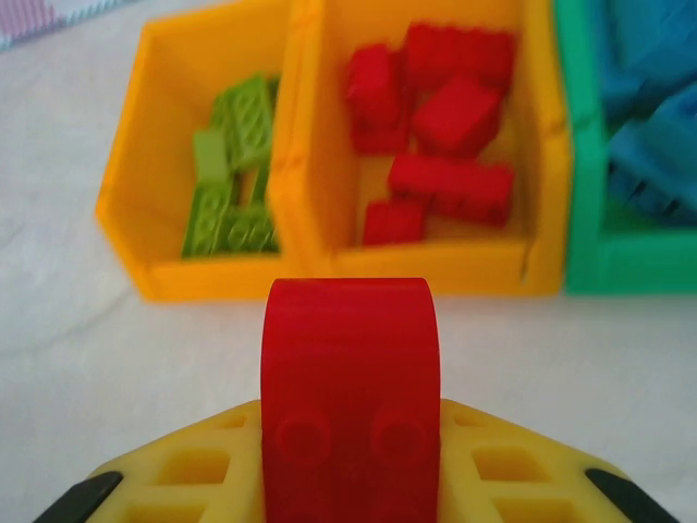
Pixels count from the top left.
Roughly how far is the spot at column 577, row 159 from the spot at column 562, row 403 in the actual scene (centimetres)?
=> 11.8 centimetres
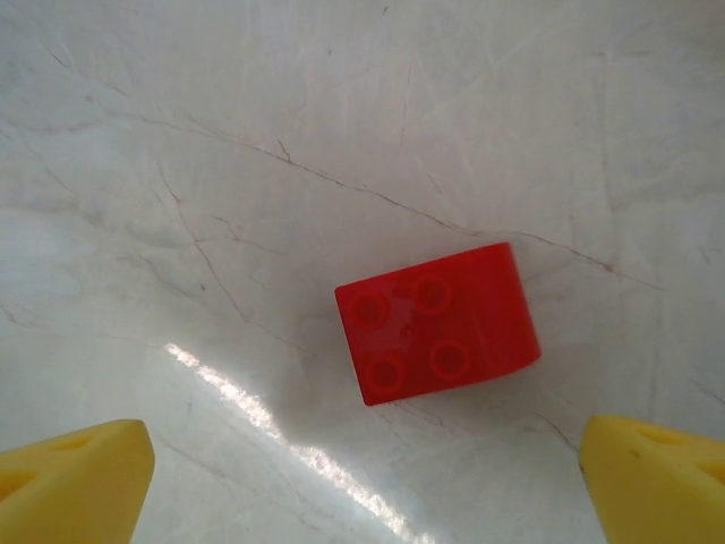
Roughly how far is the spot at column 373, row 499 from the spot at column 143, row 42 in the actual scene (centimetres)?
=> 16.3 centimetres
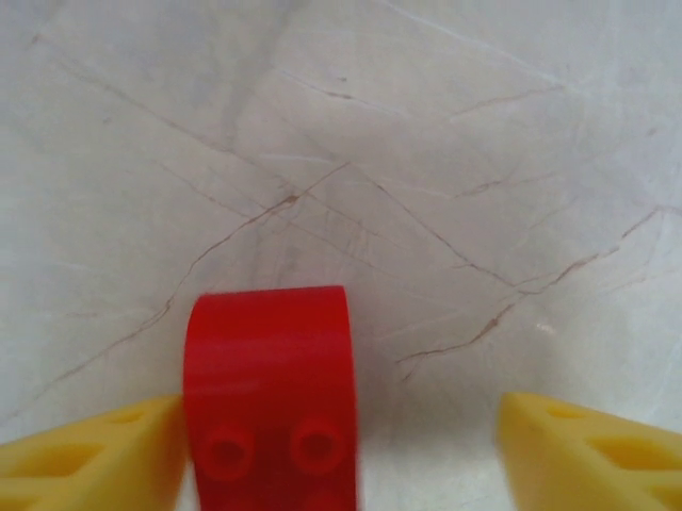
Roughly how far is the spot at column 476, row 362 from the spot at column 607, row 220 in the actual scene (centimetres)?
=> 4.4 centimetres
